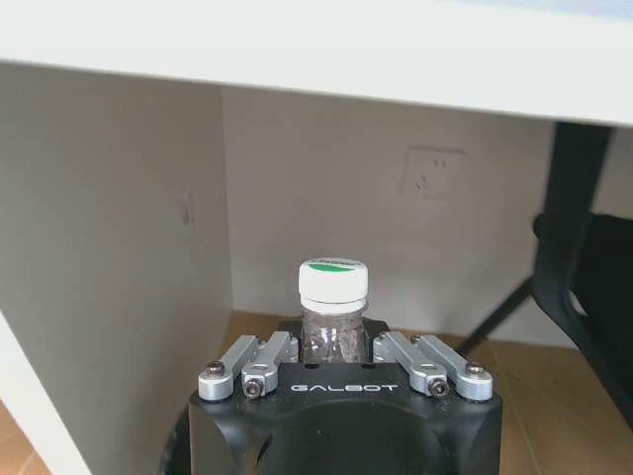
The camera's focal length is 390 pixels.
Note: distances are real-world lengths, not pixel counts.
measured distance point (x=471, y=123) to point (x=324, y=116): 0.221 m
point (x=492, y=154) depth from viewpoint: 0.601 m
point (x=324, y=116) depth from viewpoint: 0.582 m
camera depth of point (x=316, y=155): 0.612 m
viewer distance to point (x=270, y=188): 0.647 m
